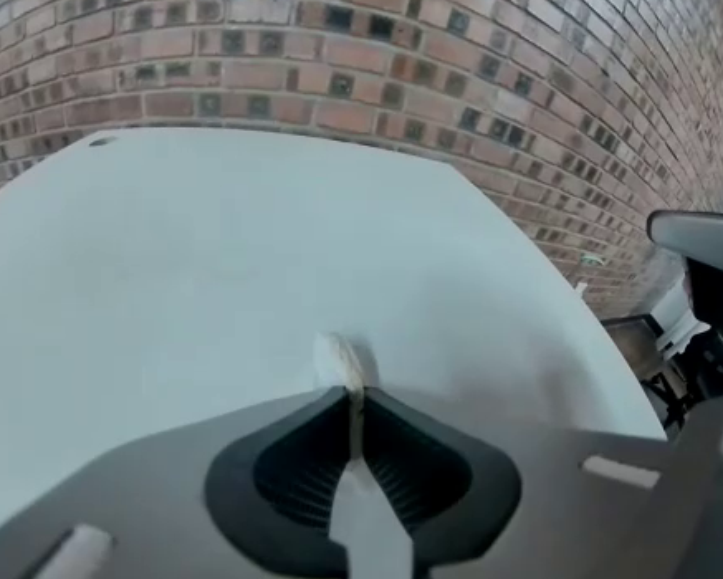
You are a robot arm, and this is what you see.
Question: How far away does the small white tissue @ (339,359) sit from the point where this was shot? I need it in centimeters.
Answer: about 11.8 centimeters

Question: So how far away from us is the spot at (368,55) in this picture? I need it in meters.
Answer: about 0.344 meters

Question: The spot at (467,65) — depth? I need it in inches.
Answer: about 14.4 inches

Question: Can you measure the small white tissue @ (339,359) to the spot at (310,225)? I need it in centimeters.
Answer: about 14.3 centimeters

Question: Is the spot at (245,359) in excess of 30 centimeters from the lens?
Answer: no

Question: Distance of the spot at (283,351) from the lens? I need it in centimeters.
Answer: about 13.3 centimeters

